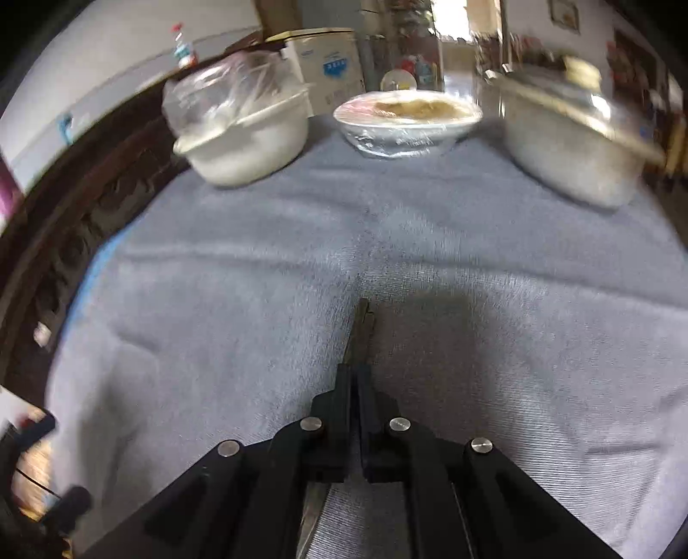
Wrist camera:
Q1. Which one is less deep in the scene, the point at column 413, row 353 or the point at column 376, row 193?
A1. point at column 413, row 353

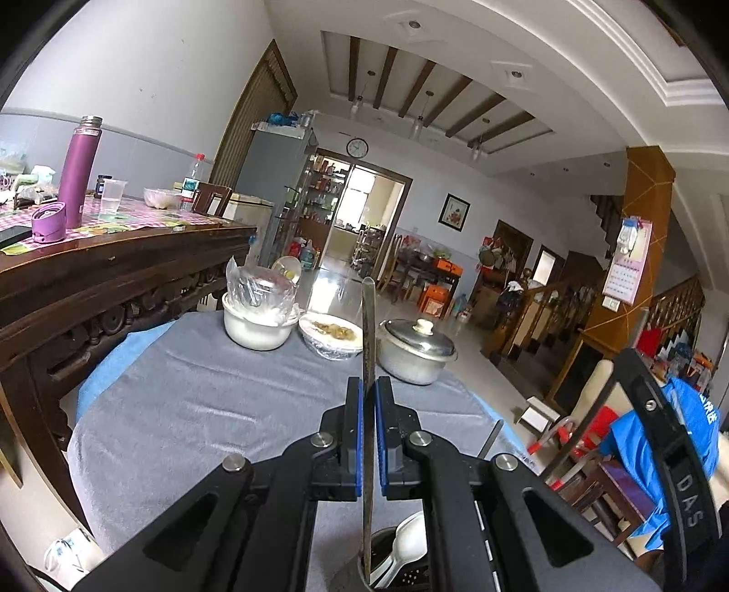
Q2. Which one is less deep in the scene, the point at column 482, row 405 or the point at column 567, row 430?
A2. point at column 482, row 405

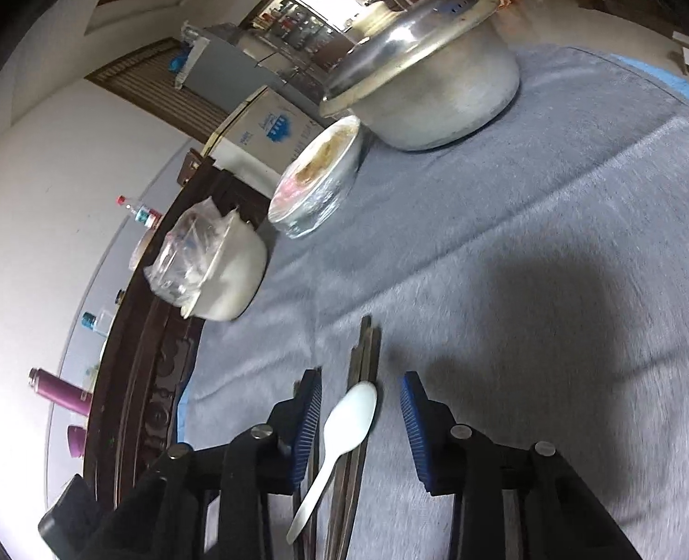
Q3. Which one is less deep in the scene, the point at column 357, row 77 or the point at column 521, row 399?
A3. point at column 521, row 399

